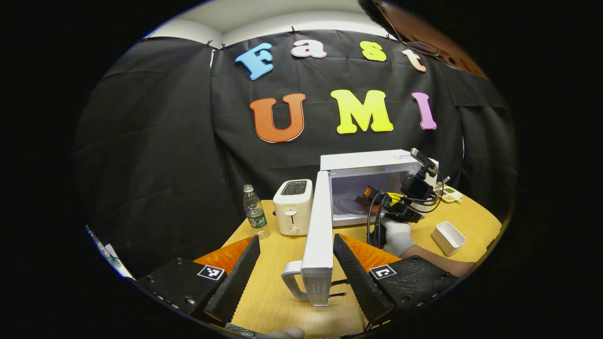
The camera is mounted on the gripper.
Query: What's the z-distance of the spot at column 304, row 86 from the camera? Use centimetres. Return JSON.
Result: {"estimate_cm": 69.4}
Query: How far from the spot at column 176, row 153 is the spot at column 332, row 75? Use centimetres. Return JSON.
Result: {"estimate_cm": 93.5}
Query: camera to the spot at column 264, row 221 distance pls
Use centimetres. Return JSON.
Result: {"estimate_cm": 44.4}
Query: Camera-wise, the spot at column 181, row 200 or the spot at column 366, row 84, which is closer? Return JSON.
Result: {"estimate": "spot at column 181, row 200"}
Query: Which one is deeper in the image, the spot at column 176, row 153 or the spot at column 332, row 75? Return JSON.
Result: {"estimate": "spot at column 332, row 75"}
Query: Checking: how far is the spot at column 242, row 78 from my camera right now? Use centimetres. Return JSON.
Result: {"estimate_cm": 67.7}
Query: how far between the spot at column 264, row 221 and the spot at column 366, row 84
Use centimetres. Return JSON.
Result: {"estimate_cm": 92.5}
